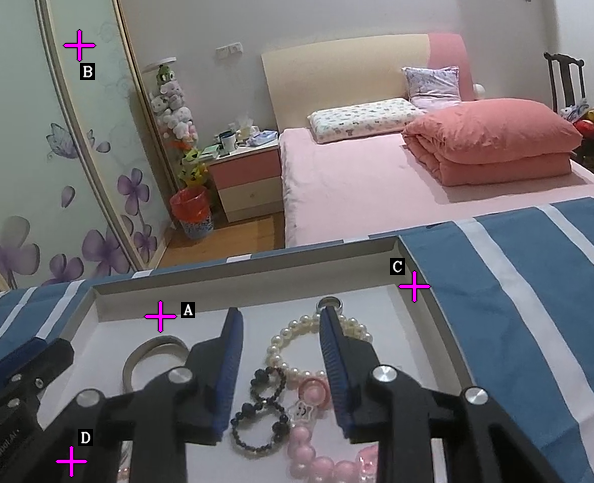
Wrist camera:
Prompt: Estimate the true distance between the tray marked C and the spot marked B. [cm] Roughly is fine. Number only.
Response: 187

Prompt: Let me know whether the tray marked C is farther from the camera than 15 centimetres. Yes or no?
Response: Yes.

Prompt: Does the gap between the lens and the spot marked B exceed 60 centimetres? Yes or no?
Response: Yes.

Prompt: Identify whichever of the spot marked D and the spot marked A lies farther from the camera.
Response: spot marked A

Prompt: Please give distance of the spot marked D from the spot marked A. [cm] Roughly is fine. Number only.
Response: 25

